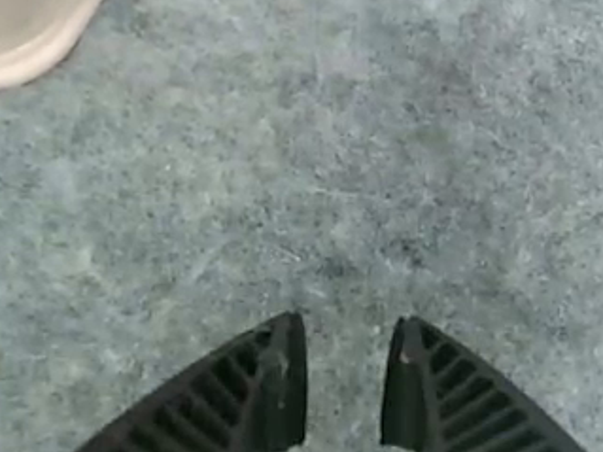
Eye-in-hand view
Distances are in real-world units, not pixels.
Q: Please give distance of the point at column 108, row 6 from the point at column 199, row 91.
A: approximately 24 millimeters
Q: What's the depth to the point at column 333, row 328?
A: approximately 164 millimeters
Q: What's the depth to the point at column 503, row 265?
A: approximately 176 millimeters
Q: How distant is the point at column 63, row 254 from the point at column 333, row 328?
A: approximately 51 millimeters
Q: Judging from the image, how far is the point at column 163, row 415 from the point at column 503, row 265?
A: approximately 91 millimeters
